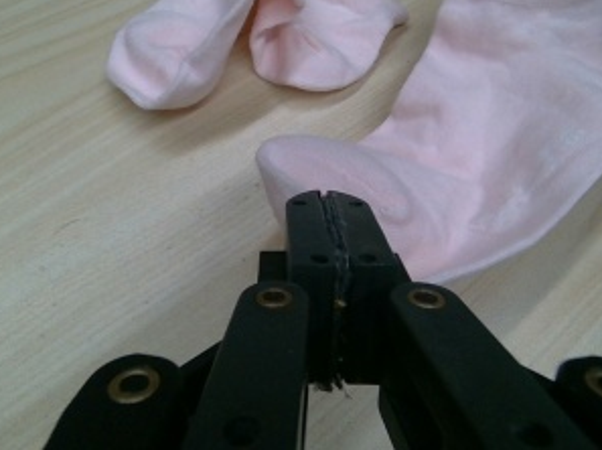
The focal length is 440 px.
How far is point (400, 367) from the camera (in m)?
0.07
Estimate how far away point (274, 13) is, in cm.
18.2
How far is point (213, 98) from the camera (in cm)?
17.7
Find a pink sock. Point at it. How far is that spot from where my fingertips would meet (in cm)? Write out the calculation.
Where the fingertips would meet: pixel (323, 236), depth ≈ 11.4 cm
Pink sock: pixel (325, 19), depth ≈ 19.8 cm
Forward = object depth - fingertip depth = 19.8 - 11.4 = 8.4 cm
Right of the fingertips ≈ 0.8 cm
Down from the fingertips ≈ -9.2 cm
Distance = √(forward² + right² + down²) = √(8.4² + 0.8² + (-9.2)²) = 12.5 cm
